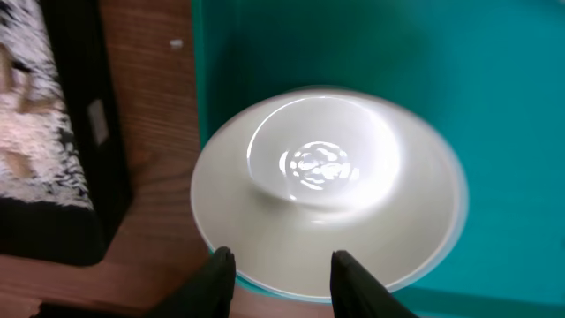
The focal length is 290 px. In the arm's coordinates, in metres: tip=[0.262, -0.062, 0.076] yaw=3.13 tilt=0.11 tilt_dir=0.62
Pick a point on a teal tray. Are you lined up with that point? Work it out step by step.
Teal tray: at (460, 58)
Spot straight below the gripper: (293, 153)
Error right in the picture ~ 0.076 m
Error up in the picture ~ 0.052 m
Picture right, in the arm's axes = (cos(yaw), sin(yaw)) = (cos(3.13), sin(3.13)) = (-1.000, 0.012)
Picture up, in the arm's axes = (-sin(yaw), cos(yaw)) = (-0.012, -1.000)
Move = error right * picture right + error up * picture up = 0.076 * (-1.000, 0.012) + 0.052 * (-0.012, -1.000) = (-0.077, -0.051) m
Target = tip + move = (0.262, -0.062) + (-0.077, -0.051) = (0.185, -0.113) m
Distance to move = sqrt((-0.077)**2 + (-0.051)**2) = 0.092 m
Lined up (within 0.02 m)? 0.092 >= 0.02, so no
